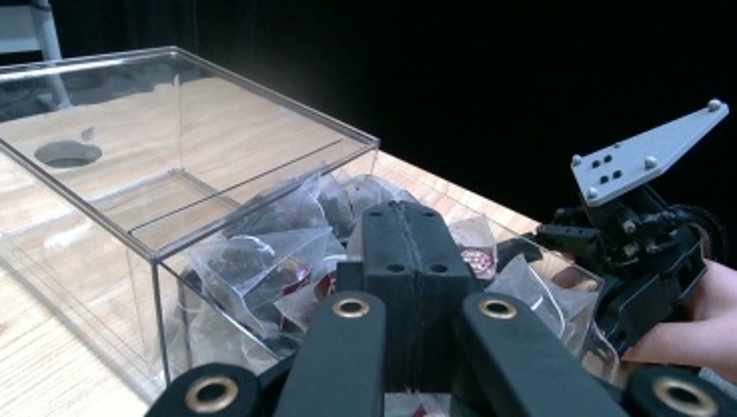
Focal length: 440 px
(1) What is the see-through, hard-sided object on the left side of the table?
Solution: A clear plastic box
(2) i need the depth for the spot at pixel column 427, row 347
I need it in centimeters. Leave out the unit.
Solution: 8.3
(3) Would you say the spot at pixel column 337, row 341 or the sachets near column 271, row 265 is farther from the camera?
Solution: sachets near column 271, row 265
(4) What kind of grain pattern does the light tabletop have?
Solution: Wood
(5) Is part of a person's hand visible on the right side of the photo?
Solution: Yes, part of a hand can be seen at the right edge.
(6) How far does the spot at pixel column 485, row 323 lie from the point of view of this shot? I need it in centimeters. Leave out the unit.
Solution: 6.9
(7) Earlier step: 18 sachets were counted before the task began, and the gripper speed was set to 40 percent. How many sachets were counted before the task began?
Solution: 18 sachets were counted before the task began.
